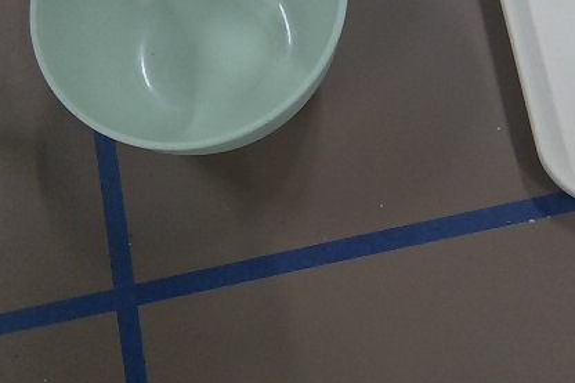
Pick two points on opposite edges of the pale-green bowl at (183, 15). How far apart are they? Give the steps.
Actual span ≈ 13.2 cm
Edge pixels: (31, 15), (343, 15)
Span in pixels = 343 - 31 = 312 px
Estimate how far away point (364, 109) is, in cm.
30.8
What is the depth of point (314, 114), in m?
0.310
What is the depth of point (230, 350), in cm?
29.2
